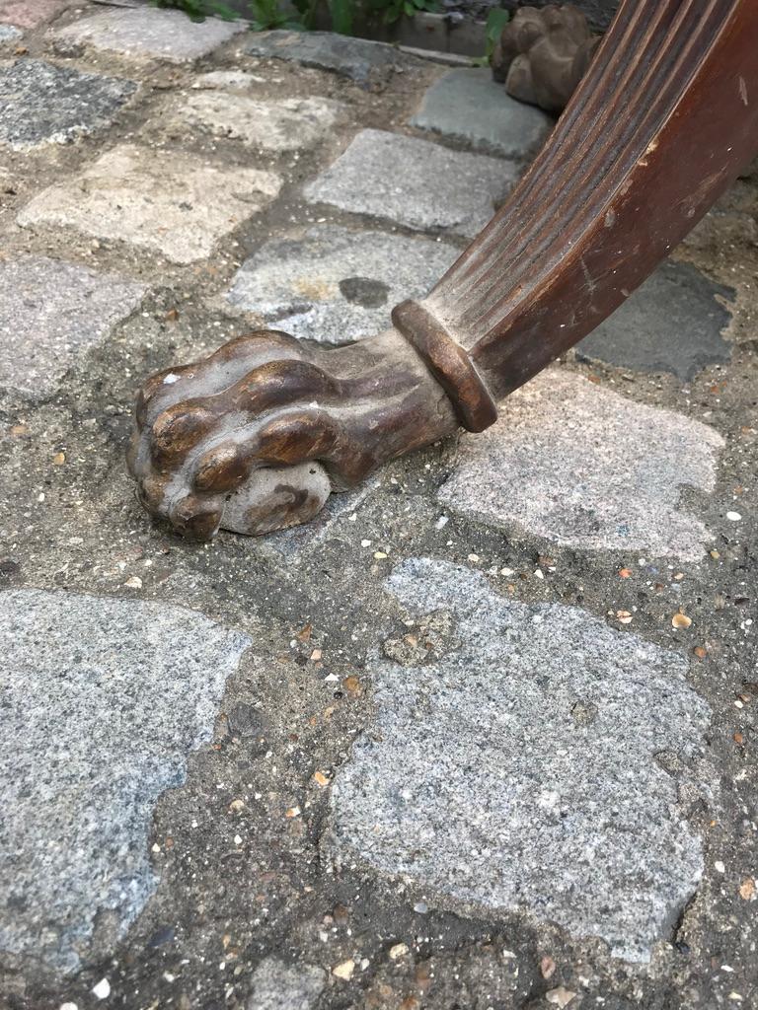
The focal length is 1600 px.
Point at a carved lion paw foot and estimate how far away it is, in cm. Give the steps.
Pixel: (277, 430)
Edges: (131, 469), (434, 385)
Apparent size = √((434 - 131)² + (469 - 385)²) = 314 px
Real size ≈ 10.6 cm
Depth = focal length × real size / apparent size = 1600 × 10.6 / 314 = 54.0 cm
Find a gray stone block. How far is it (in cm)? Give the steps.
Pixel: (525, 767)
Edges: (389, 589), (686, 898)
Apparent size = √((686 - 389)² + (898 - 589)²) = 429 px
Real size ≈ 13.0 cm
Depth = focal length × real size / apparent size = 1600 × 13.0 / 429 = 48.5 cm
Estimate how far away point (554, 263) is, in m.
0.542
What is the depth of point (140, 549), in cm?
54.9
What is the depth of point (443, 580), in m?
0.546
